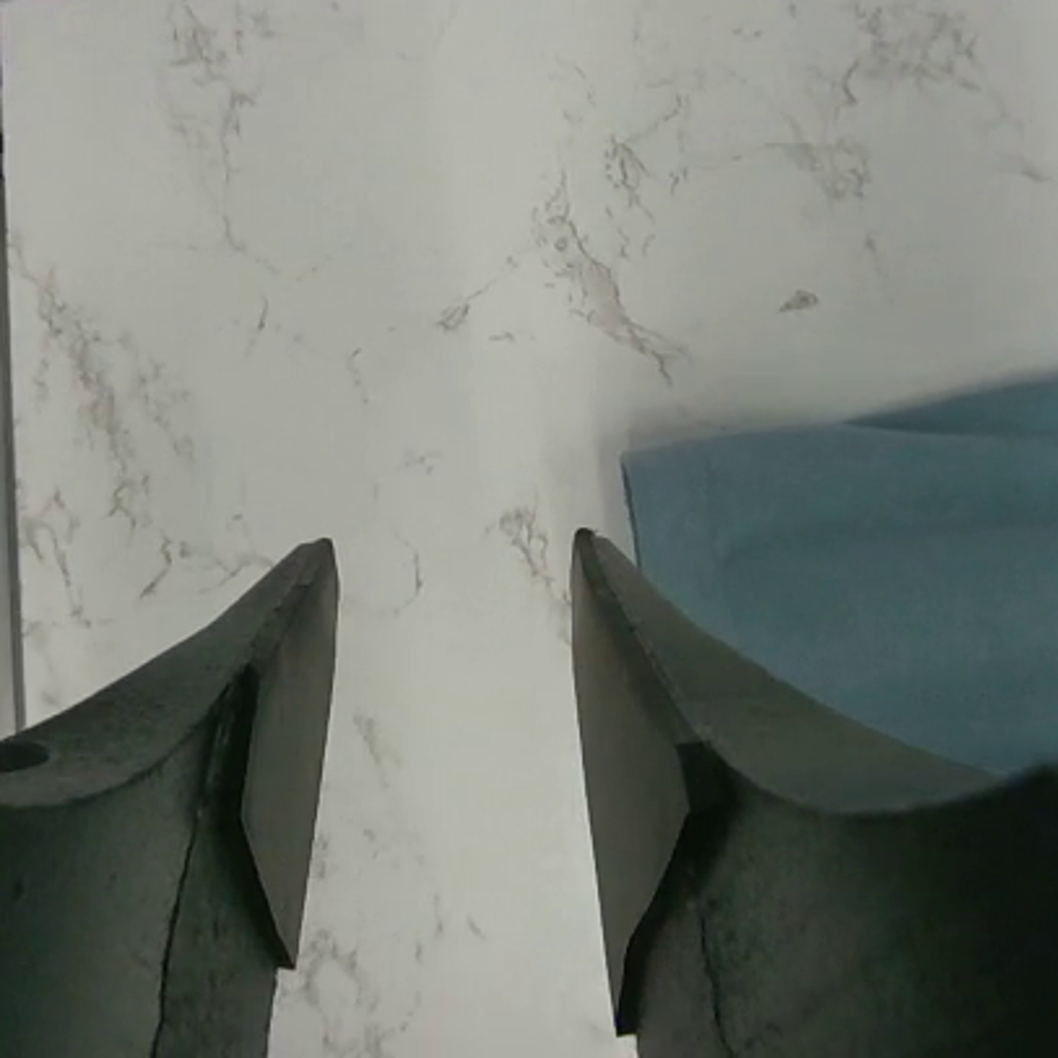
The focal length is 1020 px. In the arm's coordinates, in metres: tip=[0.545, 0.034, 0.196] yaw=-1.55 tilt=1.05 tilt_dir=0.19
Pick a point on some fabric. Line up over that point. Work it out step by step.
Fabric: pixel (1022, 575)
Spot straight below the gripper: (621, 577)
Offset right in the picture ≈ 0.115 m
Offset up in the picture ≈ -0.001 m
Picture right, in the arm's axes = (cos(yaw), sin(yaw)) = (cos(-1.55), sin(-1.55)) = (0.021, -1.000)
Picture up, in the arm's axes = (-sin(yaw), cos(yaw)) = (1.000, 0.021)
Move = offset right × picture right + offset up × picture up = 0.115 × (0.021, -1.000) + (-0.001) × (1.000, 0.021) = (0.001, -0.115) m
New position = tip + move = (0.545, 0.034) + (0.001, -0.115) = (0.546, -0.081) m
Length of the move = √(0.001² + (-0.115)²) = 0.115 m
Lined up before the move (within 0.02 m)? 0.115 ≥ 0.02, so no
